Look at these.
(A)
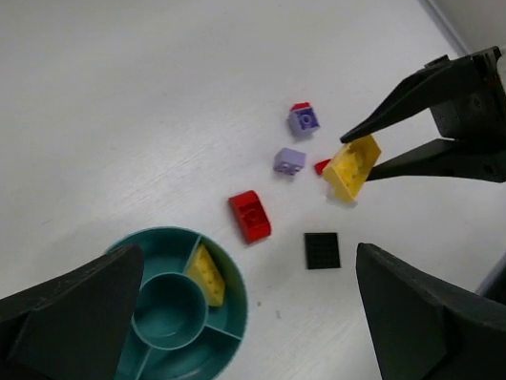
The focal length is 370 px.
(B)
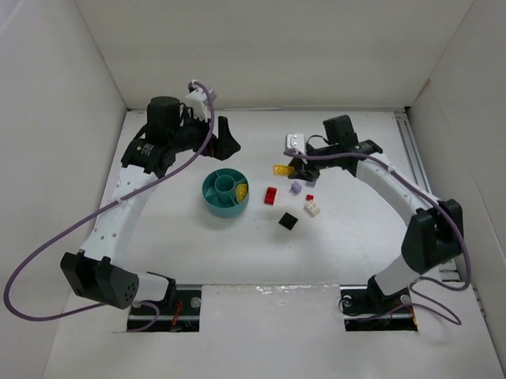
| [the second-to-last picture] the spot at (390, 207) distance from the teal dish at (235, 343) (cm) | 32.1 |
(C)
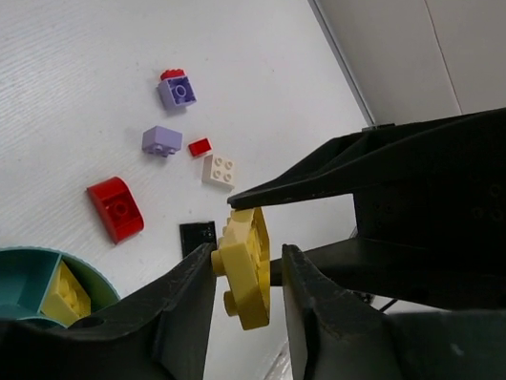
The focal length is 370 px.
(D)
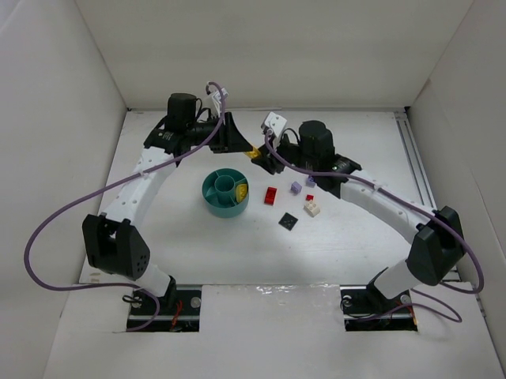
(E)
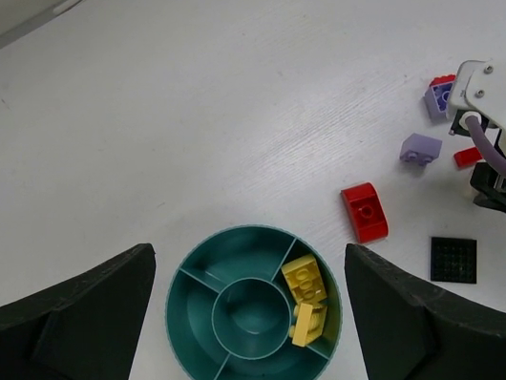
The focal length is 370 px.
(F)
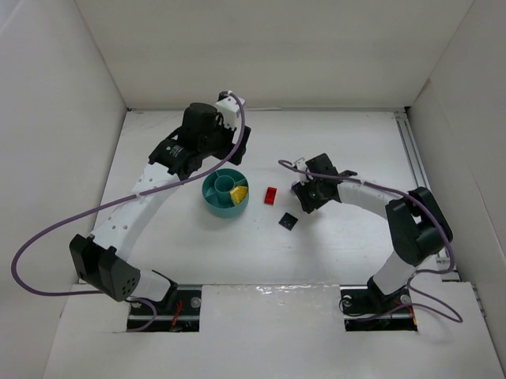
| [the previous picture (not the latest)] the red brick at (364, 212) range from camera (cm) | 39.3 |
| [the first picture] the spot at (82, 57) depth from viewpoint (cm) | 45.9 |
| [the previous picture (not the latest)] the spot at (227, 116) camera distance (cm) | 43.6 |
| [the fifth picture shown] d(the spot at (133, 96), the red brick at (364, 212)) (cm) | 29.7 |
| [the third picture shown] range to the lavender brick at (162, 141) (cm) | 40.1 |
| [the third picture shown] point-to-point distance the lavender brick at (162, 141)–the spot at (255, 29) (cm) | 27.0 |
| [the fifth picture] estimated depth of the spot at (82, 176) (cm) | 43.4 |
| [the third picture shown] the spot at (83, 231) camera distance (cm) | 36.3 |
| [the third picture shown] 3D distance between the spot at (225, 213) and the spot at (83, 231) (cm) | 17.5 |
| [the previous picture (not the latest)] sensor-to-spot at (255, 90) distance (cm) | 44.0 |
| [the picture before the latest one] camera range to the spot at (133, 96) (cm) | 44.7 |
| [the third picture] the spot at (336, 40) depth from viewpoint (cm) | 73.3 |
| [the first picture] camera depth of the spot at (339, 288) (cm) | 48.2 |
